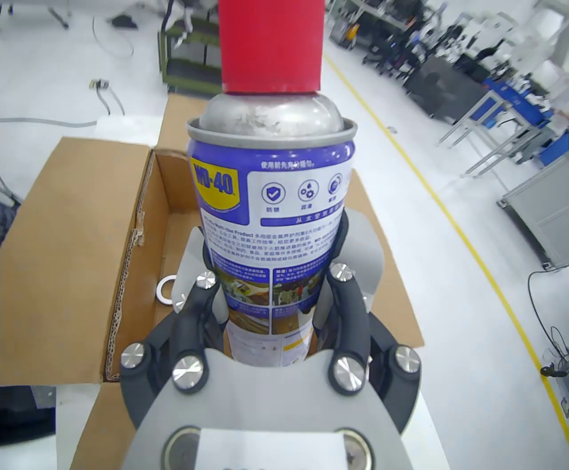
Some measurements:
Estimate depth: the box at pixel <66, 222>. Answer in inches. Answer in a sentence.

The box at pixel <66, 222> lies at roughly 9.2 in from the camera.

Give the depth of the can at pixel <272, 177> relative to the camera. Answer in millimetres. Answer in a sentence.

Seen from the camera, the can at pixel <272, 177> lies at a depth of 62 mm.

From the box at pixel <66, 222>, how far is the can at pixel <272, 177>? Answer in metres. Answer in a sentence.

The vector from the box at pixel <66, 222> to the can at pixel <272, 177> has a length of 0.291 m.

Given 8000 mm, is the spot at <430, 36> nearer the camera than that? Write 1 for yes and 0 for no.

1

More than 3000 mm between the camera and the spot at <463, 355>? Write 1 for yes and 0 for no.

0

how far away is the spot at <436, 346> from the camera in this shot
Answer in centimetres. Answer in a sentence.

The z-distance from the camera to the spot at <436, 346> is 115.0 cm.

